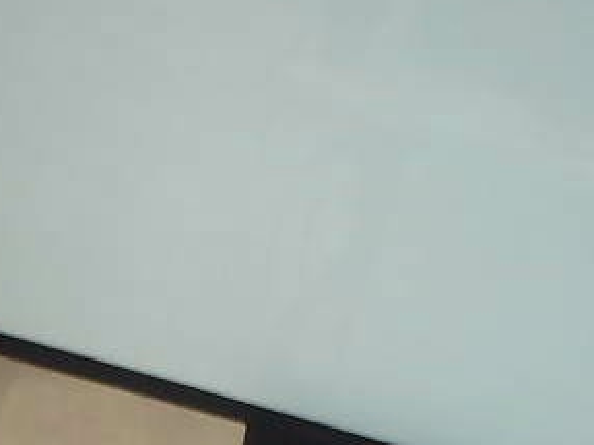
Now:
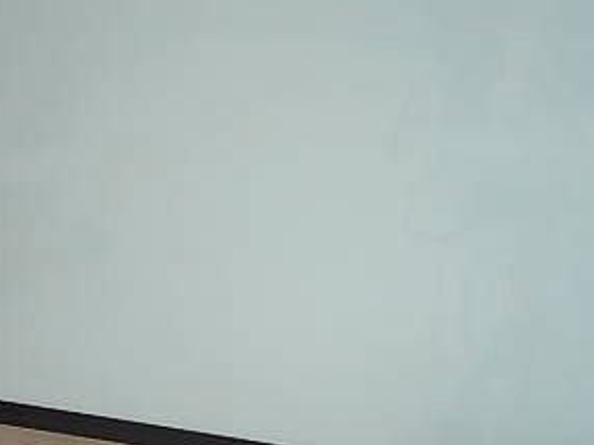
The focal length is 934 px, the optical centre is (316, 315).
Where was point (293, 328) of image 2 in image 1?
[156, 256]
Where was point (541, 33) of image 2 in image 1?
[440, 17]
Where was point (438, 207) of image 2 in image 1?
[316, 163]
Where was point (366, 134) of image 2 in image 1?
[258, 80]
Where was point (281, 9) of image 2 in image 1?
out of view
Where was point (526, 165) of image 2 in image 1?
[405, 139]
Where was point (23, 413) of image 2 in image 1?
out of view
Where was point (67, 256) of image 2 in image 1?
out of view
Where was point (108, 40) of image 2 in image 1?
out of view
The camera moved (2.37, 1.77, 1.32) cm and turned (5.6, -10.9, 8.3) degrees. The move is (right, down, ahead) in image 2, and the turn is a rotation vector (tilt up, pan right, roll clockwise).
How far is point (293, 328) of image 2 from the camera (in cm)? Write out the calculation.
In image 1: (156, 256)
Lens distortion: small
Corrected for the turn = (156, 256) rotated by (-5.6, 10.9, -8.3) degrees = (335, 358)
Disparity in x = 335 - 293 = 42 px
Pixels from centre = 335 - 316 = 19 px
Depth = (focal length * move right - pixels from centre * move ahead) / disparity = (934 * 2.37 - 19 * 1.32) / 42 = (2213.58 - 25.08) / 42 = 2188.5 / 42 = 52.1 cm
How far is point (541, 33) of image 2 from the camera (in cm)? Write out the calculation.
In image 1: (440, 17)
Lens distortion: small
Corrected for the turn = (440, 17) rotated by (-5.6, 10.9, -8.3) degrees = (582, 77)
Disparity in y = 77 - 33 = 44 px
Pixels from centre = 77 - 315 = -238 px
Depth = (focal length * move down - pixels from centre * move ahead) / disparity = (934 * 1.77 - (-238) * 1.32) / 44 = (1653.18 - (-314.16)) / 44 = 1967.34 / 44 = 44.7 cm
